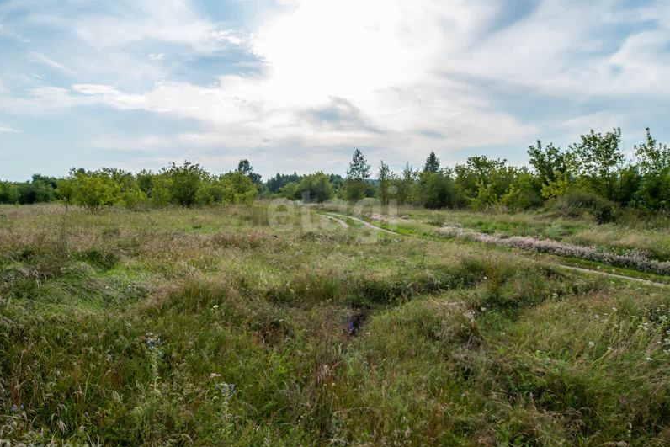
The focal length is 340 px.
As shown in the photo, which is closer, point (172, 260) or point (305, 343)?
point (305, 343)

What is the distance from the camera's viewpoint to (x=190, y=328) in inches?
224

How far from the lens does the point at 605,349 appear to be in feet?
18.4

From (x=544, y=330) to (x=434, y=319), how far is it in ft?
6.13

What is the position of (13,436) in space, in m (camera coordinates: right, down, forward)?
(-3.04, 2.01, 3.27)

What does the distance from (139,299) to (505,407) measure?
260 inches

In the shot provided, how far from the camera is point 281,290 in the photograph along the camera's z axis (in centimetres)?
826

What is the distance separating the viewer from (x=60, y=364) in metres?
4.35

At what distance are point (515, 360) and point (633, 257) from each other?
1017 cm

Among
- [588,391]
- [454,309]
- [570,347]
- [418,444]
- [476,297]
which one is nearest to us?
[418,444]

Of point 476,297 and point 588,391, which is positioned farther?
point 476,297

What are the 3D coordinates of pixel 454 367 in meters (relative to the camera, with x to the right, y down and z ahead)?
(1.80, 2.18, 5.28)

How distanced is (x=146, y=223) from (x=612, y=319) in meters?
19.4

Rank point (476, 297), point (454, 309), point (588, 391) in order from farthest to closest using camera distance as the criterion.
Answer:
point (476, 297)
point (454, 309)
point (588, 391)

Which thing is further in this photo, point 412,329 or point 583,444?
point 412,329

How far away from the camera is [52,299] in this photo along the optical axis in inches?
241

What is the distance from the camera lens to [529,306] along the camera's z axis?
309 inches

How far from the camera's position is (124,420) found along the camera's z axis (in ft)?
11.9

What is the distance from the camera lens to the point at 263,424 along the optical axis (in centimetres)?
393

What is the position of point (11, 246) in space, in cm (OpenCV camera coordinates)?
(-843, 59, 887)

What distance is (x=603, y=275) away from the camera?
10.2 m

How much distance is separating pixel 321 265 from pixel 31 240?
817 cm

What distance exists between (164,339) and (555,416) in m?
5.50
